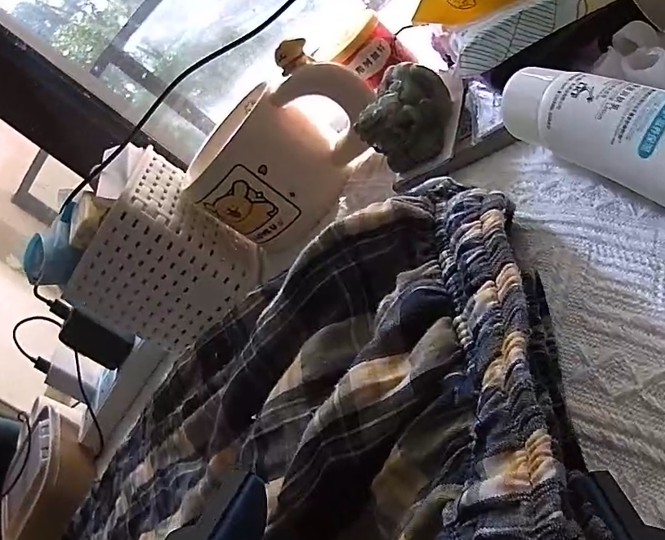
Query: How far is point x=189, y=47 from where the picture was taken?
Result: about 170.6 centimeters
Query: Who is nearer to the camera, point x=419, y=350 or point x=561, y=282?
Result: point x=419, y=350
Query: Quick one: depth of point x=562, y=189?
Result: about 17.9 centimeters
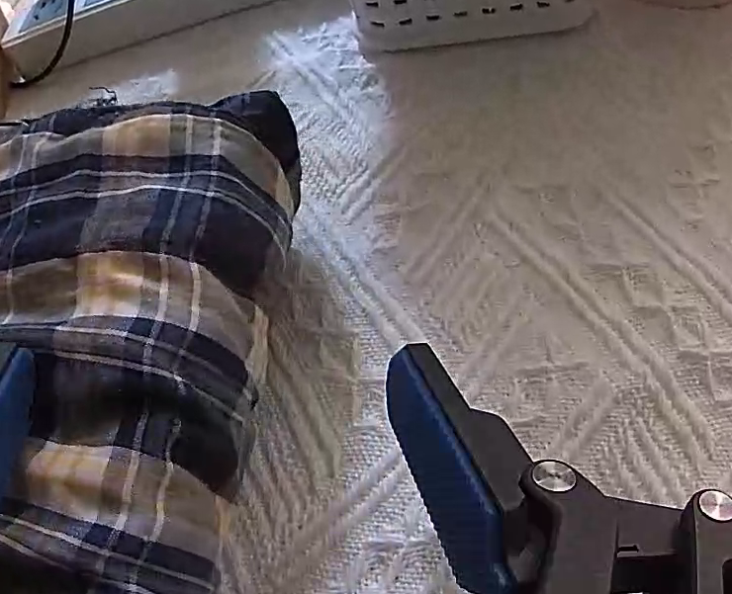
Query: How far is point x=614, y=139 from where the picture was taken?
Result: about 18.2 centimeters
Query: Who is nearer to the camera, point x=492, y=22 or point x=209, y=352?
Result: point x=209, y=352
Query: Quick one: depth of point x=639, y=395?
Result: about 14.1 centimeters
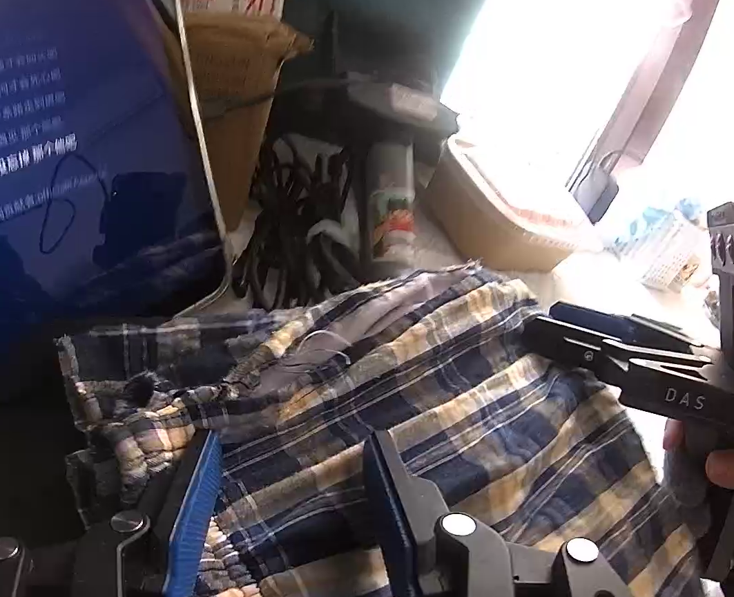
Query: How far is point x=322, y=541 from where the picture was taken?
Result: about 10.7 centimeters
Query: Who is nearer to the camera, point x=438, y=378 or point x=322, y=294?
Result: point x=438, y=378
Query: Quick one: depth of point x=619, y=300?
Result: about 52.1 centimeters
